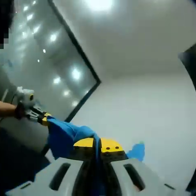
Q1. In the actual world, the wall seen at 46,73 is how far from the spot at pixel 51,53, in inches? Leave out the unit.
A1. 11.2

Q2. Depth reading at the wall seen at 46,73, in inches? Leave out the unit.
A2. 34.3

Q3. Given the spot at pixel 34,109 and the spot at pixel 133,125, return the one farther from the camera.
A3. spot at pixel 133,125

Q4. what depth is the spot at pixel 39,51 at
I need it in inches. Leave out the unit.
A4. 29.8

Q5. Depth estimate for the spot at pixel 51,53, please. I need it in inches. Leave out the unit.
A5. 34.7

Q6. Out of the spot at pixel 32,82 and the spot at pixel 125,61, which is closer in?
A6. spot at pixel 32,82

